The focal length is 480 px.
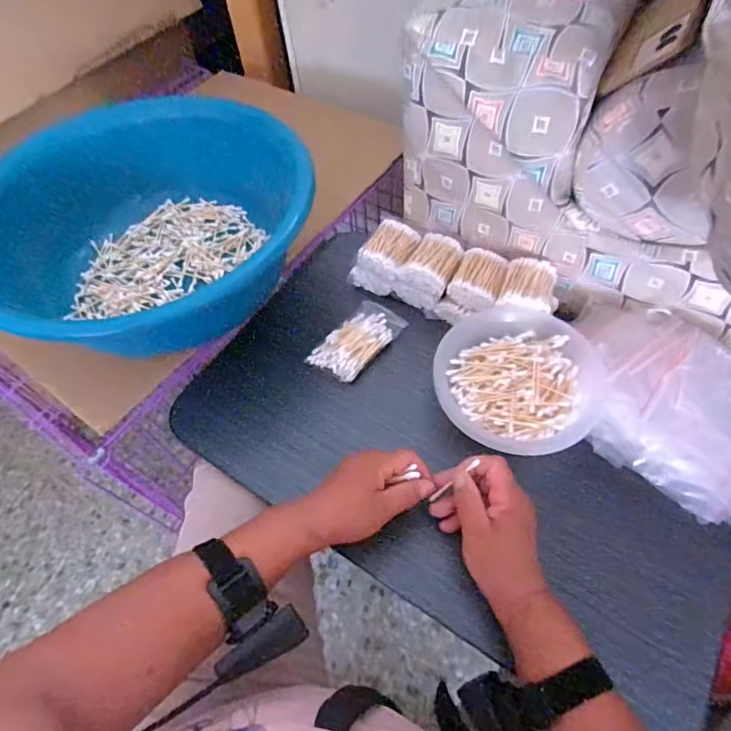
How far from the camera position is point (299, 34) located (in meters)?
0.824

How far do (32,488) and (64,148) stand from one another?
810 mm

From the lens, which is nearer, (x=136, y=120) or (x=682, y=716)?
(x=682, y=716)

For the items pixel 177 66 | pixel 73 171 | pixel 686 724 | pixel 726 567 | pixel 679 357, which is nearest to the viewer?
pixel 686 724

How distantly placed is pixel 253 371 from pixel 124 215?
0.332 meters

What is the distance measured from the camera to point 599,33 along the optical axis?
1.324 ft

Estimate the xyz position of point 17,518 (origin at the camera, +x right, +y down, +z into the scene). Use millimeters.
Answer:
(-761, 335, 1045)

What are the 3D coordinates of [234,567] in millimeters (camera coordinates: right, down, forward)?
(-102, 156, 370)

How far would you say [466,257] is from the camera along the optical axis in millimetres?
598

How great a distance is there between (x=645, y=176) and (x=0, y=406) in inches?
56.42

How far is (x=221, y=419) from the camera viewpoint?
0.579 metres

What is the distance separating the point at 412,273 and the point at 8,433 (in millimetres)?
1138

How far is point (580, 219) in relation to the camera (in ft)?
1.673

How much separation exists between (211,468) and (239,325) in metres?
0.187

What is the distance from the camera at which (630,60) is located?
42.4cm

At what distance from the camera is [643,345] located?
520mm

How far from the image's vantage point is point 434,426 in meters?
0.566

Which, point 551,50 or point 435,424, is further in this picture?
point 435,424

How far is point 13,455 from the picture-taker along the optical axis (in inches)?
43.80

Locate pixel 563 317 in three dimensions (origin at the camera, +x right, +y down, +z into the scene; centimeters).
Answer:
(26.1, -6.3, 62.9)

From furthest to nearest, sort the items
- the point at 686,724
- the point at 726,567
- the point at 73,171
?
the point at 73,171 → the point at 726,567 → the point at 686,724

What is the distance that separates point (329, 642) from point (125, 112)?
0.922 meters
